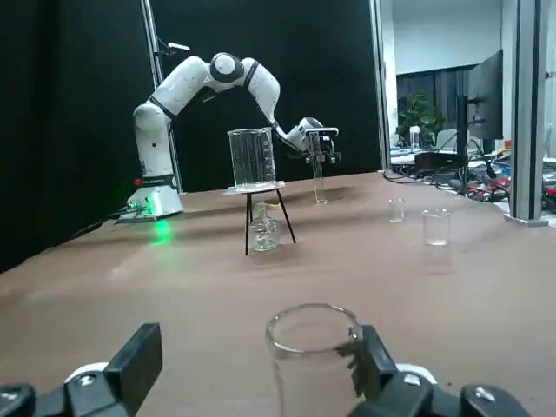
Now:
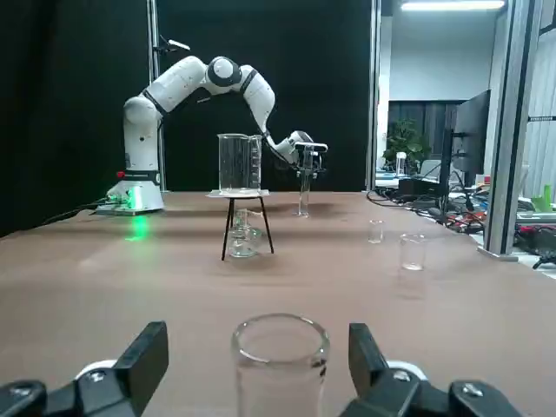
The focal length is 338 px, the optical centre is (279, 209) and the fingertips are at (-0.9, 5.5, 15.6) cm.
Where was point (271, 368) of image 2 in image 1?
[306, 358]
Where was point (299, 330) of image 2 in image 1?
[330, 319]
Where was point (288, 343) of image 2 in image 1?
[321, 332]
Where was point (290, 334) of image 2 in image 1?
[322, 324]
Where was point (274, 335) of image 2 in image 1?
[305, 326]
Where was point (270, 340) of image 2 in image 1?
[302, 330]
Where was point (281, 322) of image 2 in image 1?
[312, 312]
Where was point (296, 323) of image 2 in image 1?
[327, 312]
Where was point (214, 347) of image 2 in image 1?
[245, 341]
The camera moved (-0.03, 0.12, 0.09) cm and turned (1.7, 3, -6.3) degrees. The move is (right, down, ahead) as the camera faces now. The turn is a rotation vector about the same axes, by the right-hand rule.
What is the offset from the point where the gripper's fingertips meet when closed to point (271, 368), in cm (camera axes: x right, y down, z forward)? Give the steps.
Same point in image 1: (306, 358)
Lens distortion: small
Without the rotation = (306, 358) rotated by (-1.7, -3, 6.3) degrees = (271, 371)
Parallax in y = 371 − 368 = 3 px, too small to triangulate
Depth ≈ 11.5 cm
Right of the camera = (x − centre x) × depth / focal length = (271 − 279) × 11.5 / 338 = -0.3 cm
Down from the camera = (y − centre y) × depth / focal length = (368 − 209) × 11.5 / 338 = 5.4 cm
From the fingertips = (right, down, depth) − fingertips = (-0.3, 5.4, 11.5) − (-0.9, 5.5, 15.6) = (0.6, -0.1, -4.1) cm
Between the fingers? maybe
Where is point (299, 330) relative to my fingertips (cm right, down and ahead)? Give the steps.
Same point in image 1: (330, 319)
Lens distortion: small
Without the rotation = (330, 319) rotated by (-1.7, -3, 6.3) degrees = (300, 334)
Parallax in y = 334 − 330 = 4 px, too small to triangulate
Depth ≈ 13.8 cm
Right of the camera = (x − centre x) × depth / focal length = (299 − 279) × 13.8 / 338 = 0.8 cm
Down from the camera = (y − centre y) × depth / focal length = (330 − 209) × 13.8 / 338 = 4.9 cm
From the fingertips = (right, down, depth) − fingertips = (0.8, 4.9, 13.8) − (-0.9, 5.5, 15.6) = (1.7, -0.6, -1.8) cm
Between the fingers? yes
